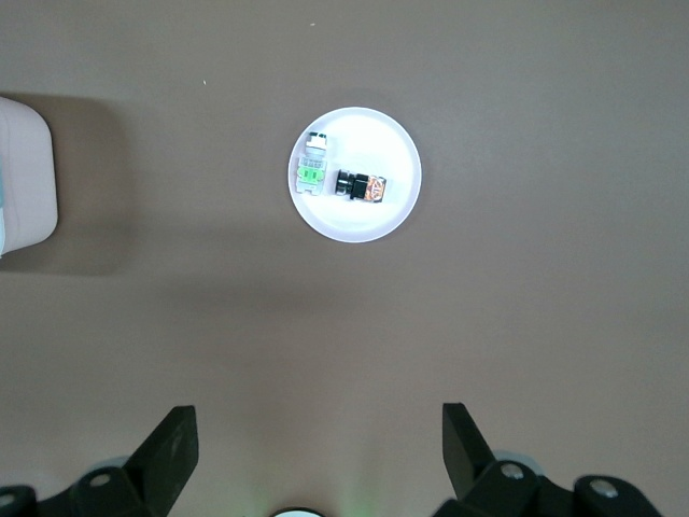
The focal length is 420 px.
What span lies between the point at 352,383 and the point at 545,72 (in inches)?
20.69

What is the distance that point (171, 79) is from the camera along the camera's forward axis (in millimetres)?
572

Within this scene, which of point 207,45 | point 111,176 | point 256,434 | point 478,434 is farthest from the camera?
point 256,434

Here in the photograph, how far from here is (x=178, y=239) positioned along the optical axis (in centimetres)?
61.6

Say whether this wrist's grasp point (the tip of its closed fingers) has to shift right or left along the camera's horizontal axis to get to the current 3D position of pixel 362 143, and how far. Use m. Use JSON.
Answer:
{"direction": "right", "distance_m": 0.032}

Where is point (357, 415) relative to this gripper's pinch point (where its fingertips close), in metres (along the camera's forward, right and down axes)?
(0.500, 0.028, 0.188)

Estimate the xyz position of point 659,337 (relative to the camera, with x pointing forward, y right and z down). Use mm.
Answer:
(626, 474, 118)

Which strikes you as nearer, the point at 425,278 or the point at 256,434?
the point at 425,278

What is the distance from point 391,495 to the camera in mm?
691

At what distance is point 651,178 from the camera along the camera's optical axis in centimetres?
58.1

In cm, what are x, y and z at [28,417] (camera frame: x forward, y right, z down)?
(67.9, -52.4, 25.8)

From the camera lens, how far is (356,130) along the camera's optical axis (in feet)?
1.880

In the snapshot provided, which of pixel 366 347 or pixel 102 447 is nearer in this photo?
pixel 366 347

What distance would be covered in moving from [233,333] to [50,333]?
0.958ft

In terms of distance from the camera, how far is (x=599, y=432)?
660mm

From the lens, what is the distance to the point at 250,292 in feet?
2.063

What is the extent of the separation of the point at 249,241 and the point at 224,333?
5.90 inches

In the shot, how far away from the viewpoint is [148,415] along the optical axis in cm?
67.3

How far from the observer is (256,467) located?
68.8 cm

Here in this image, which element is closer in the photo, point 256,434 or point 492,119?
point 492,119

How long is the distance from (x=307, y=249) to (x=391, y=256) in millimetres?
124

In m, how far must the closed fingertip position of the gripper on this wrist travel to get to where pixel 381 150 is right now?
0.469

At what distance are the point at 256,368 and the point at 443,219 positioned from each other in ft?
1.198

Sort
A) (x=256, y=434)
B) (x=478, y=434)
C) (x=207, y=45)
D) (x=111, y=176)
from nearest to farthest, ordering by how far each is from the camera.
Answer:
(x=478, y=434)
(x=207, y=45)
(x=111, y=176)
(x=256, y=434)

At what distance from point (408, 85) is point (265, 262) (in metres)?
0.321

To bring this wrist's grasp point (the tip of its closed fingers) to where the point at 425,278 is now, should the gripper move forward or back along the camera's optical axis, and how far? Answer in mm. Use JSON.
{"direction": "forward", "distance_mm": 454}

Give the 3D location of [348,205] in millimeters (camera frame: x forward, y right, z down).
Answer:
(596, 2, -79)
